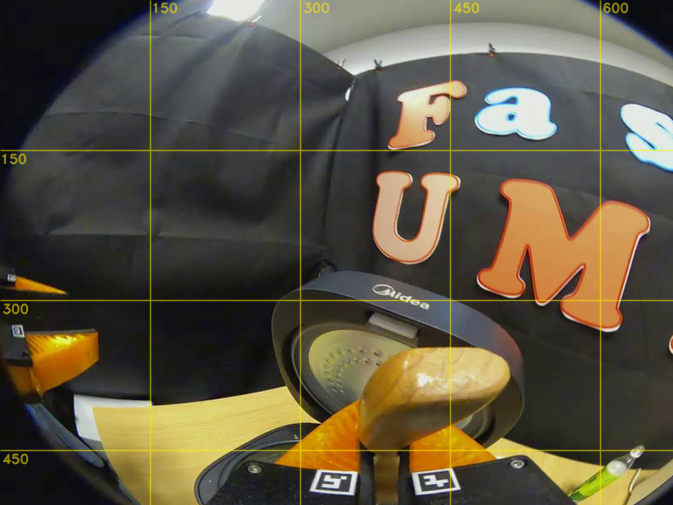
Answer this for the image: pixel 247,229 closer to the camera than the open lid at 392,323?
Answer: No
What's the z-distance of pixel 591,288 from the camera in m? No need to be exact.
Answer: 0.35
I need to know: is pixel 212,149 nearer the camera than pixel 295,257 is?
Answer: Yes
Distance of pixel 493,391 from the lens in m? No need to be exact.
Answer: 0.06
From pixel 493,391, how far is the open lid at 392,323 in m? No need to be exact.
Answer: 0.07
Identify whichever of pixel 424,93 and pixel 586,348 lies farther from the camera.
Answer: pixel 424,93
